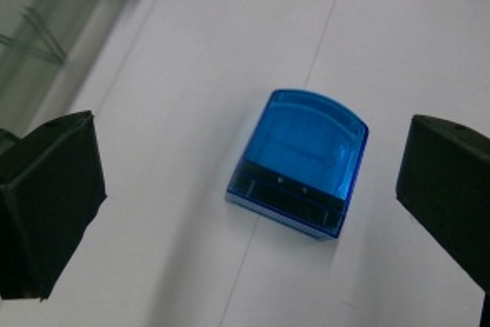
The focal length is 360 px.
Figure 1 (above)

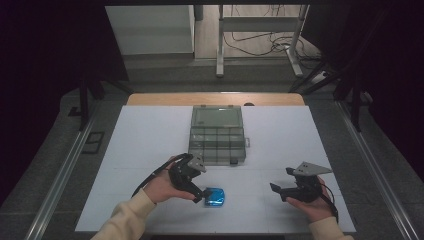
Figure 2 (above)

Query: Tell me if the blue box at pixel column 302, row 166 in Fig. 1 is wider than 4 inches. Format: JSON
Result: {"answer": false}
